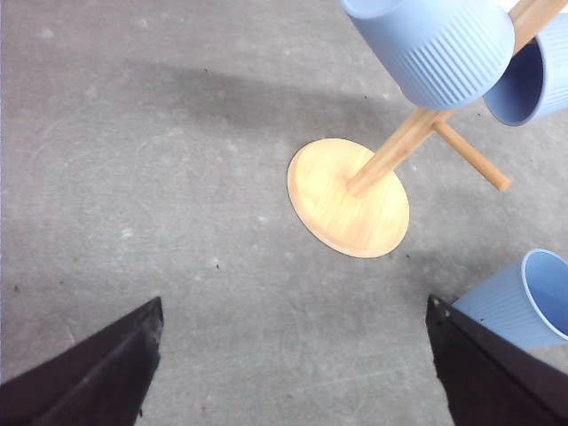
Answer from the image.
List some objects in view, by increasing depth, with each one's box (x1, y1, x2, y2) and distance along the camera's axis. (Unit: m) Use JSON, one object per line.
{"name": "blue ribbed cup", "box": [342, 0, 515, 110], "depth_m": 0.241}
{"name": "blue ribbed cup", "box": [454, 249, 568, 349], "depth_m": 0.337}
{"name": "wooden mug rack", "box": [288, 0, 568, 257], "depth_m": 0.443}

